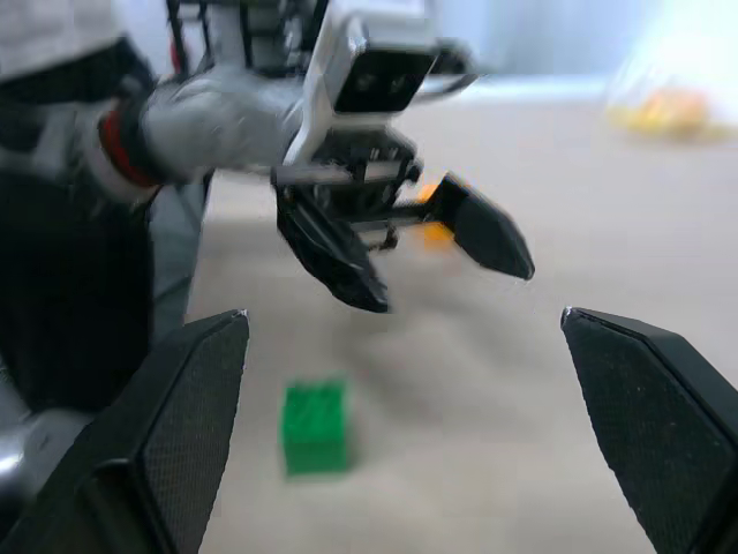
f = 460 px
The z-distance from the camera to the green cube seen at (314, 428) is 7.8 in.
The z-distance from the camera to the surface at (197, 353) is 3.0 in.
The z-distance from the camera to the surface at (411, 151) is 10.0 in.
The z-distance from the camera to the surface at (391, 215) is 10.9 in.
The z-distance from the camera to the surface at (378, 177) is 10.0 in.
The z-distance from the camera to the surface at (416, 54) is 7.7 in.
